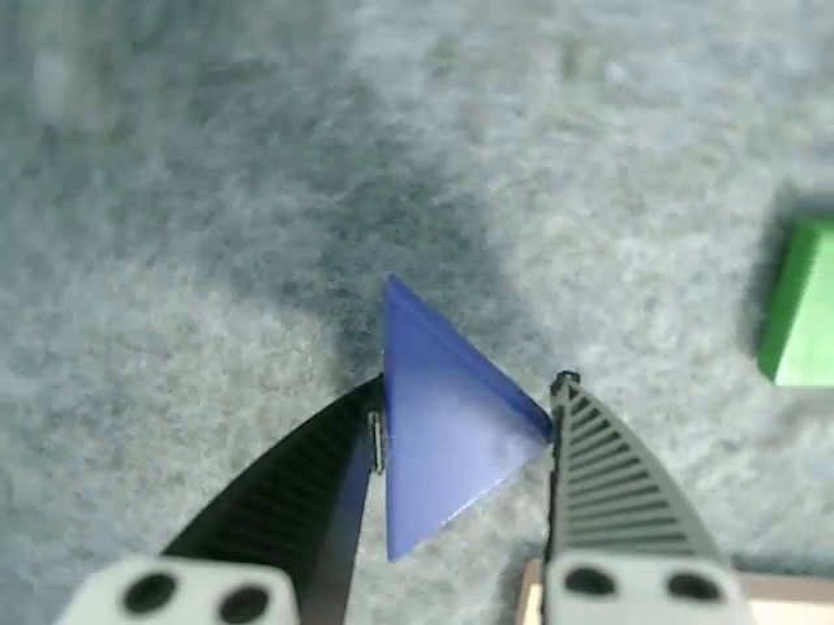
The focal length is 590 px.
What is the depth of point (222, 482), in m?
0.160
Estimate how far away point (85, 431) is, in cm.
15.4
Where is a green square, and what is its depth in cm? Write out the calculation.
Position in the image: (798, 348)
Edges: (796, 229), (796, 384)
Size in the image = 384 - 229 = 155 px
Real size ≈ 3.4 cm
Depth = focal length * real size / size in the image = 590 * 3.4 / 155 = 12.9 cm
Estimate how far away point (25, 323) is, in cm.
14.1
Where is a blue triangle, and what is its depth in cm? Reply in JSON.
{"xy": [464, 429], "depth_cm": 12.2}
